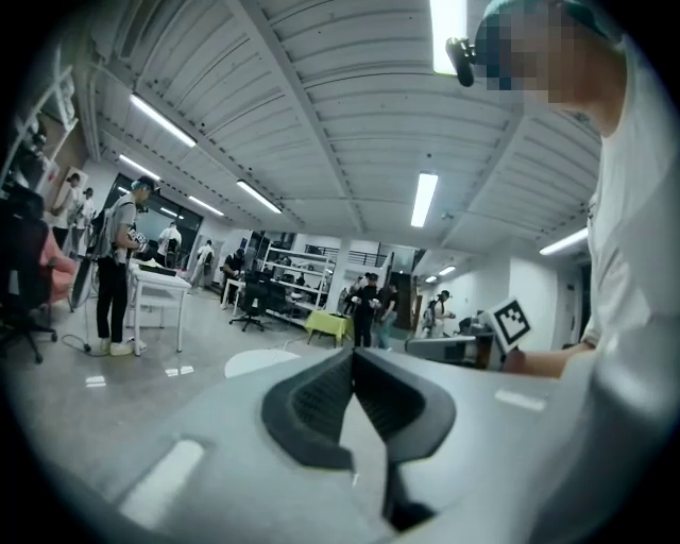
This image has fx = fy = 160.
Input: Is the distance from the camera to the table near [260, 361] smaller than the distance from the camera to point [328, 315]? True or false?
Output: true
